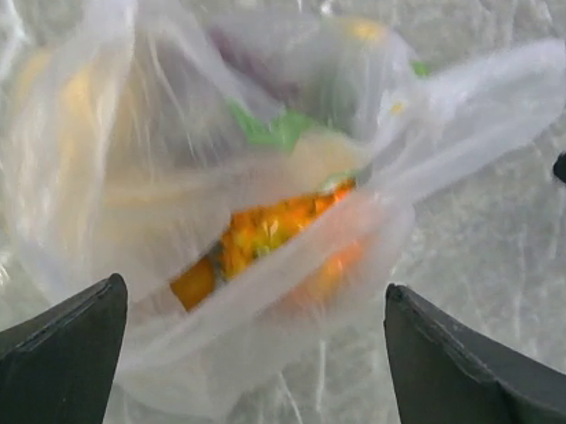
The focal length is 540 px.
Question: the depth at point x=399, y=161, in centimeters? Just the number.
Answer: 34.1

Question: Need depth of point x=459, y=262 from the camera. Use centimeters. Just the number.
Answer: 51.0

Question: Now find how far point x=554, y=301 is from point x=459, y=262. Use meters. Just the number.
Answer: 0.128

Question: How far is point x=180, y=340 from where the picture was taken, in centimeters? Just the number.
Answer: 24.7

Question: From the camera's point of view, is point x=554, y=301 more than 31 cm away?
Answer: Yes.

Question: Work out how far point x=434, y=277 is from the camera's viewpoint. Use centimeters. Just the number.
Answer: 49.3

